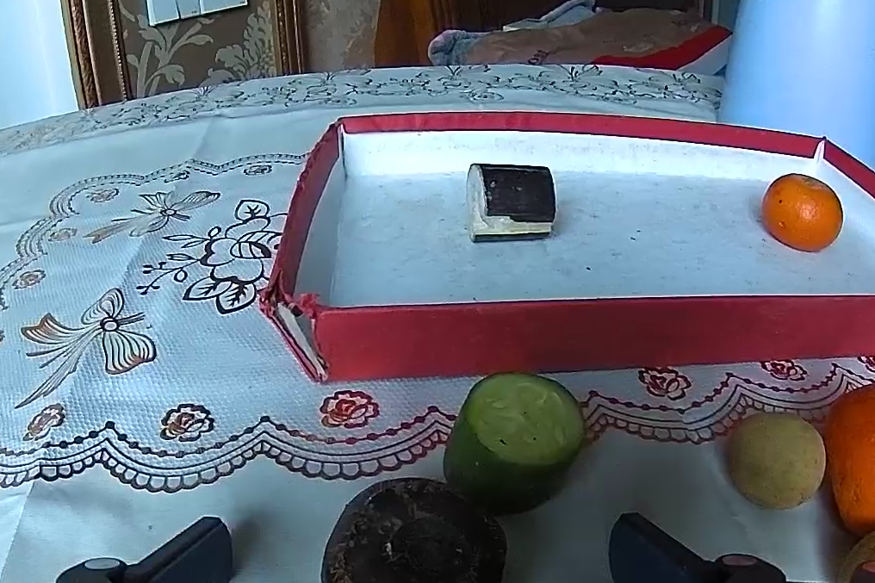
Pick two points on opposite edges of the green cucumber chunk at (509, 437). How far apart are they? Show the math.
True size ~ 3.1 cm
Endpoints: (461, 407), (565, 472)
Size in the image = sqrt((565 - 461)**2 + (472 - 407)**2) = 123 px
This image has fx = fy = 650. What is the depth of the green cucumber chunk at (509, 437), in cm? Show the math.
Depth = focal length * true size / size in the image = 650 * 3.1 / 123 = 16.4 cm
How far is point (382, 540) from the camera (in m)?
0.138
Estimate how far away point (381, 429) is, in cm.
19.4
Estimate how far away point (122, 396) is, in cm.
20.5
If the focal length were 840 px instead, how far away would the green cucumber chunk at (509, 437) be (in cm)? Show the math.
Depth = focal length * true size / size in the image = 840 * 3.1 / 123 = 21.2 cm
